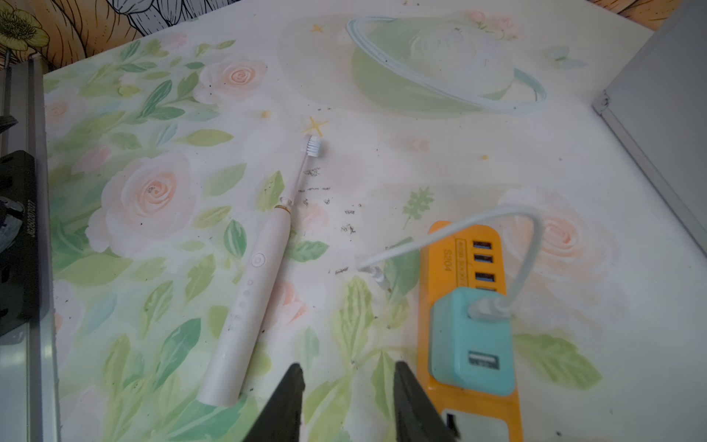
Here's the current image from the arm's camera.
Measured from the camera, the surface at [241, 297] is 7 in away.
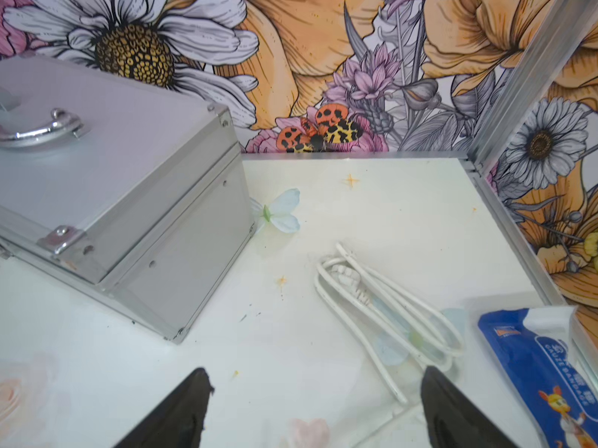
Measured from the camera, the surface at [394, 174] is 17 in away.
